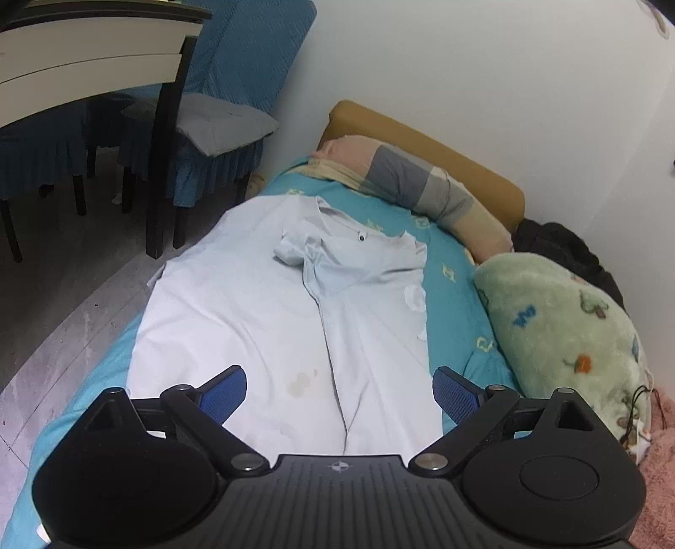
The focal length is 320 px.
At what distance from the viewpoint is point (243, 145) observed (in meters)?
0.833

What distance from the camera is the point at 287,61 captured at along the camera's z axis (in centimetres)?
85.4

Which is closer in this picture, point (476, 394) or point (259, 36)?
point (476, 394)

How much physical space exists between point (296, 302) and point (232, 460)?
0.363m

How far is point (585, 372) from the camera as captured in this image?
41.3 cm

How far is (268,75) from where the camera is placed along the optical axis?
34.99 inches

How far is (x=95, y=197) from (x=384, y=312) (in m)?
1.250

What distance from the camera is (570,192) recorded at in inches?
40.91

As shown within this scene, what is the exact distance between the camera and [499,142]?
102.8cm

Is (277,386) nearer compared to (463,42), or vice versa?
(277,386)

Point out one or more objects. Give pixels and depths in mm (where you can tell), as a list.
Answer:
- brown headboard (443,152): 1048 mm
- pale blue polo shirt (373,310): 451 mm
- teal bedsheet (455,295): 624 mm
- green fleece blanket (565,329): 462 mm
- table (85,54)

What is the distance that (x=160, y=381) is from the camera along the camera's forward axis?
263 millimetres

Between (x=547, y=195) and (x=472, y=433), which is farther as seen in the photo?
(x=547, y=195)

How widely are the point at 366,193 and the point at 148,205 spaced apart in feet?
2.117

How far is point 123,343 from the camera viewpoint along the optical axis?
30.0 centimetres

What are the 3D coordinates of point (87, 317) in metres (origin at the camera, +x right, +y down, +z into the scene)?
(-0.692, 0.065, 0.645)

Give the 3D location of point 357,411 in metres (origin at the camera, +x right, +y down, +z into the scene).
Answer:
(0.016, 0.124, 0.315)

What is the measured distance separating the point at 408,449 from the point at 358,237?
42.9 cm
